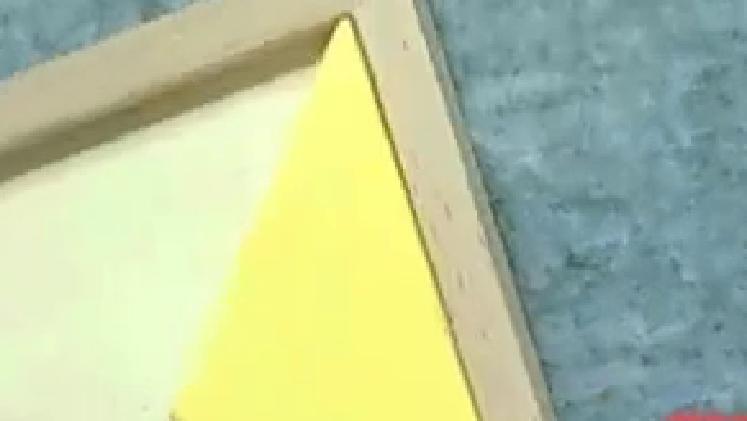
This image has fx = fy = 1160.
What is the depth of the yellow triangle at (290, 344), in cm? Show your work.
Actual size ≈ 4.1 cm
Edges: (194, 375), (437, 298)
Size in pixels = √((437 - 194)² + (375 - 298)²) = 255 px
Distance = focal length · actual size / size in pixels = 1160 · 4.1 / 255 = 18.7 cm
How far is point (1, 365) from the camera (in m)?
0.194
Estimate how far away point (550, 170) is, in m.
0.172
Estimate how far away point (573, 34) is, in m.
0.169
